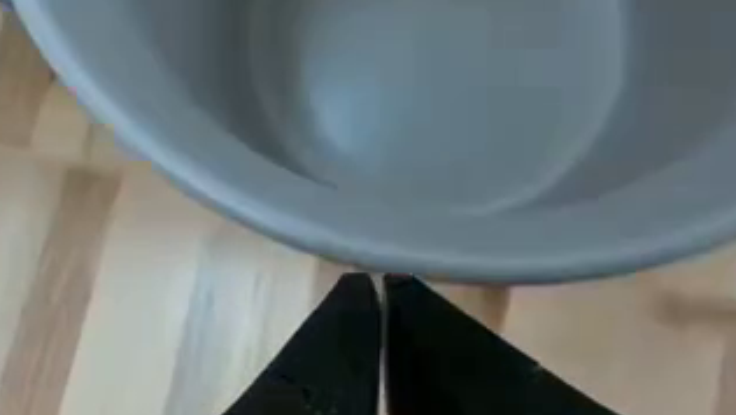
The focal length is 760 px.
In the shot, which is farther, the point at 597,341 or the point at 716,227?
the point at 597,341

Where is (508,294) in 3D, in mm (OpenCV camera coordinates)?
(30, 19, 167)

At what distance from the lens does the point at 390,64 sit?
0.14 meters

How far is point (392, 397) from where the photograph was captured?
0.09 meters

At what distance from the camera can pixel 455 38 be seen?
137 mm

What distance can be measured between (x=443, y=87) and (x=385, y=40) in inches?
0.54

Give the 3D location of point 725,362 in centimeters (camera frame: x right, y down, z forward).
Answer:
(7.6, 3.3, 16.9)

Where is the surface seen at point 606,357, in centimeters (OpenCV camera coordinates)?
(5.1, 3.2, 16.9)

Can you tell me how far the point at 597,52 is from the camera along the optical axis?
134 mm

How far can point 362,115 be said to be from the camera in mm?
136

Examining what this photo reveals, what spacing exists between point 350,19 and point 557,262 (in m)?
0.09

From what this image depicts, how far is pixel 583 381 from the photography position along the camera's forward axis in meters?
0.17

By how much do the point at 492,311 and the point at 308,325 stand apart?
0.290 feet

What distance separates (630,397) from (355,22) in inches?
3.90

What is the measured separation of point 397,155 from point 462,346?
59mm

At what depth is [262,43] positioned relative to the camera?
136 mm

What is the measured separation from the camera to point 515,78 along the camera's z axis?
0.444 ft

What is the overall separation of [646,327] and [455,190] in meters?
0.06

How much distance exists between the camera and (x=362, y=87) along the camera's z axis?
13.7cm
